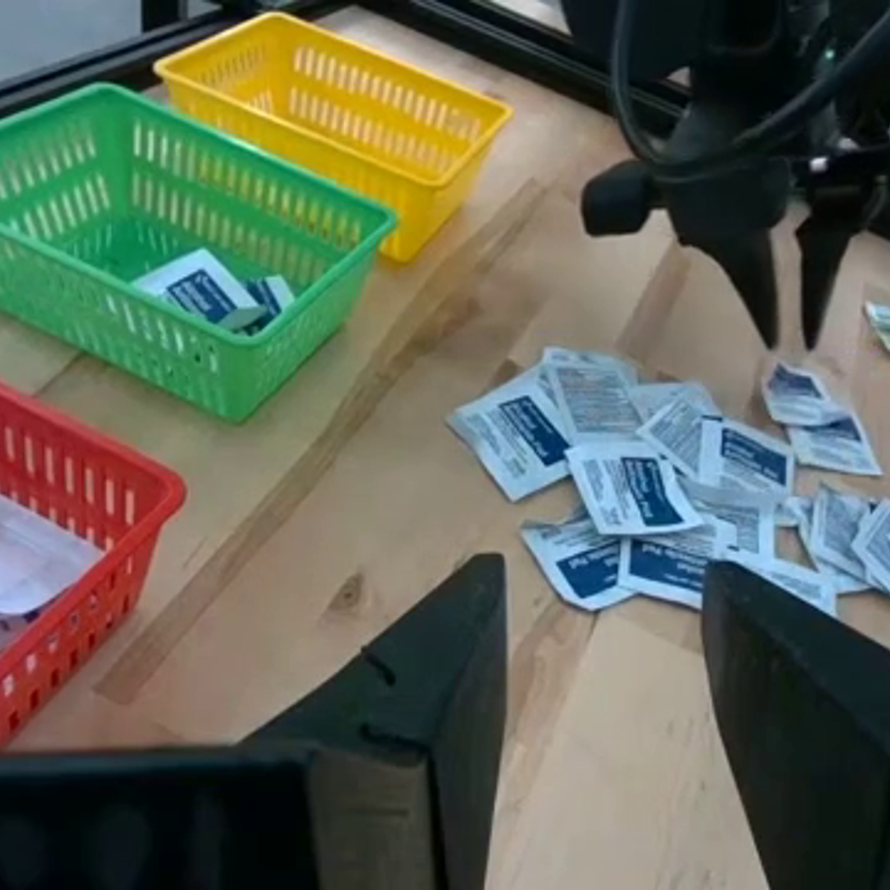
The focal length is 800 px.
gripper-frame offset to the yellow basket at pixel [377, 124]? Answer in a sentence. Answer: In the tool frame, the offset from the fingertips to the yellow basket at pixel [377, 124] is 10.9 cm to the left, 7.6 cm up and 41.3 cm forward.
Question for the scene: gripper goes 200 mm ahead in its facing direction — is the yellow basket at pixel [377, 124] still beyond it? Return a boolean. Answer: True
